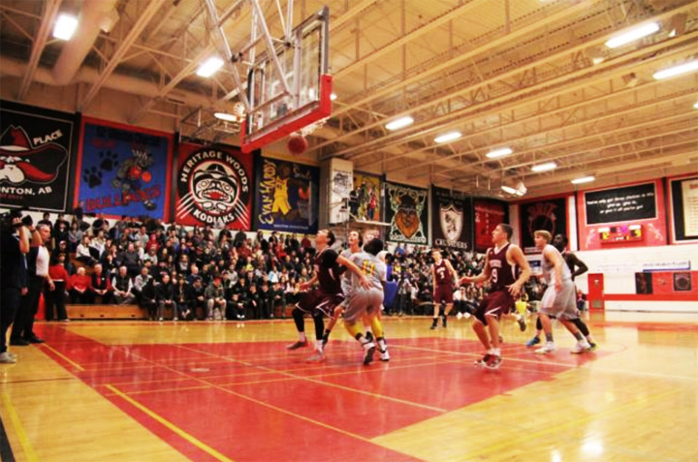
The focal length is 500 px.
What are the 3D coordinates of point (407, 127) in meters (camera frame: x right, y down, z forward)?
(2.28, -4.03, 19.58)

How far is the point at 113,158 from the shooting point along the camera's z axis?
57.4ft

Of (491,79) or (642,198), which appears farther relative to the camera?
(642,198)

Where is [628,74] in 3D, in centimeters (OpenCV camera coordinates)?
(856, -481, 1543)

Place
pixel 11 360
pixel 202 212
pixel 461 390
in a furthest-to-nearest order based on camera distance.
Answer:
1. pixel 202 212
2. pixel 11 360
3. pixel 461 390

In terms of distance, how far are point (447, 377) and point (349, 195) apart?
59.1 ft

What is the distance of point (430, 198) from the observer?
27281mm

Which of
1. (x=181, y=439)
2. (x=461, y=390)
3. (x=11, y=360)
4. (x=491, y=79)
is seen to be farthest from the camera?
(x=491, y=79)

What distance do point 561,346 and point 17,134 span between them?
16518 mm

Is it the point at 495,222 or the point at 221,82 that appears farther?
the point at 495,222

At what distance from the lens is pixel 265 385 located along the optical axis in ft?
14.3

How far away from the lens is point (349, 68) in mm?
14289

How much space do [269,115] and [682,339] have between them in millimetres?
8859

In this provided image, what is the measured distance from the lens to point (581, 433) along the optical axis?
2975 mm

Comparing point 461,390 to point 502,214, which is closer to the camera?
point 461,390

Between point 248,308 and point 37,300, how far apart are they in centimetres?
866

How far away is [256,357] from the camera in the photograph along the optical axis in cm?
612

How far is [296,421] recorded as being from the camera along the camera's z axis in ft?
10.3

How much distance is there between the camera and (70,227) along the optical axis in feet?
50.3

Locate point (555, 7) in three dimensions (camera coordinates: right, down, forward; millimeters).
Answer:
(4890, -5291, 11906)

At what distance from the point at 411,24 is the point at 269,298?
9.10 metres

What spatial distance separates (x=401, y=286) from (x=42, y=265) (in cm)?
1412

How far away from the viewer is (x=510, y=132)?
2309cm
